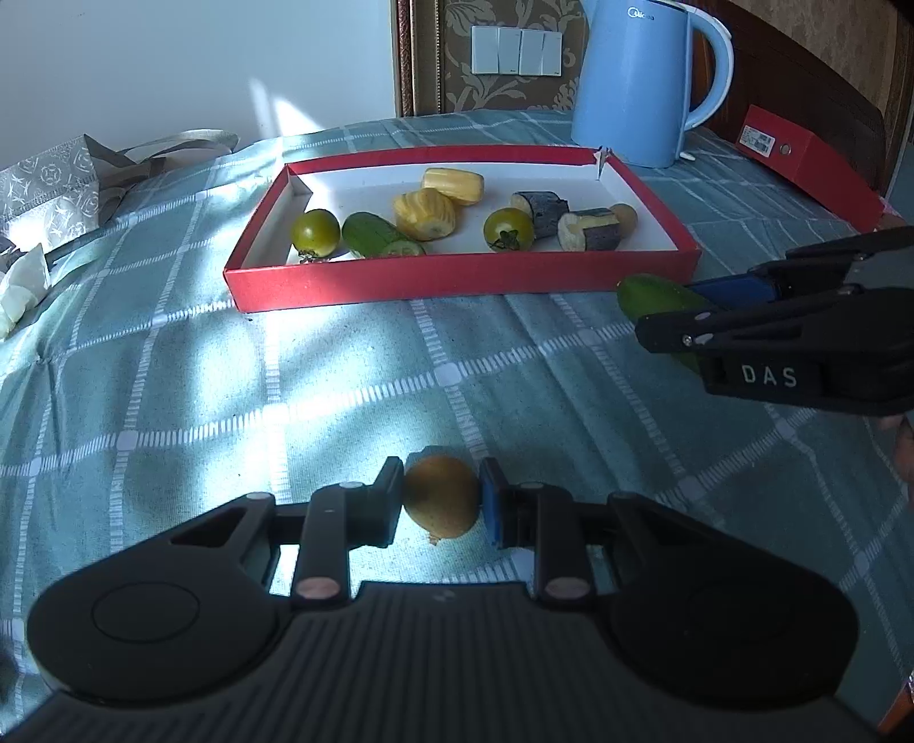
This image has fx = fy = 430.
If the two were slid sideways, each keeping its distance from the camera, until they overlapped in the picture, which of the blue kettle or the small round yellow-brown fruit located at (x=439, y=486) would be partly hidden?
the blue kettle
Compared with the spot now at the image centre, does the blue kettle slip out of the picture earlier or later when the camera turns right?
later
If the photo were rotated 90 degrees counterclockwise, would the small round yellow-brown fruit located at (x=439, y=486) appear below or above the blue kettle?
below
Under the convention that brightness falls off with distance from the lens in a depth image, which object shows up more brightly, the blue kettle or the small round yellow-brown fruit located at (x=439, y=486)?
the small round yellow-brown fruit
